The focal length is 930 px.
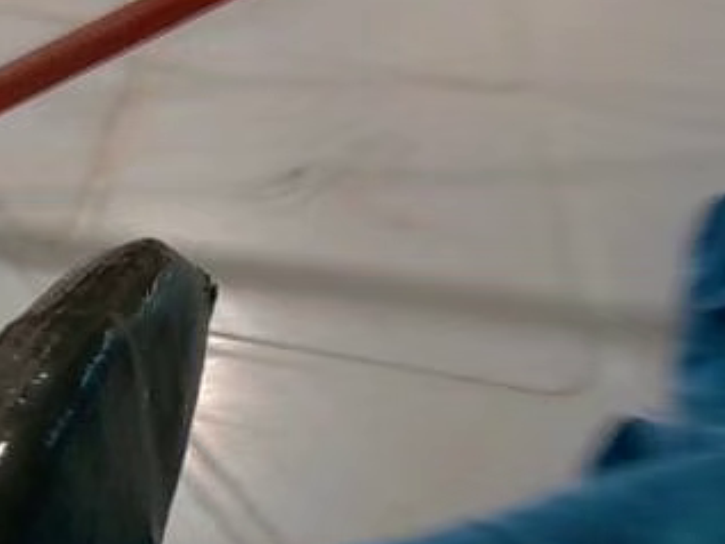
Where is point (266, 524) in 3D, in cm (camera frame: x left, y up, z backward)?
(1.5, -3.9, -14.7)

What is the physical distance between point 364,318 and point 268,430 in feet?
0.114

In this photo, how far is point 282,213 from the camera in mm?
213

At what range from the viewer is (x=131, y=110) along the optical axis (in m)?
0.233

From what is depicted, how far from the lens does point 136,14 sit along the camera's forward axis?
22.8 cm

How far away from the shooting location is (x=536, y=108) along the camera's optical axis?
0.825ft

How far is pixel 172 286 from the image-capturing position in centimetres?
9.4

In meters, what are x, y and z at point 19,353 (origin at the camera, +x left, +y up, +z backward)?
(0.026, -0.006, -0.073)

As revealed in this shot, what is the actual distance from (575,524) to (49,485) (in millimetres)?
80

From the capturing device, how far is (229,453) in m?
0.159

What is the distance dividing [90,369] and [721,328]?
0.464ft

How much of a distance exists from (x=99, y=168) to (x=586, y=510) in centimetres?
14.1

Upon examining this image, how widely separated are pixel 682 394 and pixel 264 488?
0.080m

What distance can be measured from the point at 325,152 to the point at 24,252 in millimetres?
75

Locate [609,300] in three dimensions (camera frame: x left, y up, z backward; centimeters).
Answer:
(-5.2, -0.6, -19.3)

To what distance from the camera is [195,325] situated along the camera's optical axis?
10.2 centimetres

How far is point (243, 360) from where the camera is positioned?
0.178 meters

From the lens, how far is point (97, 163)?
8.56 inches
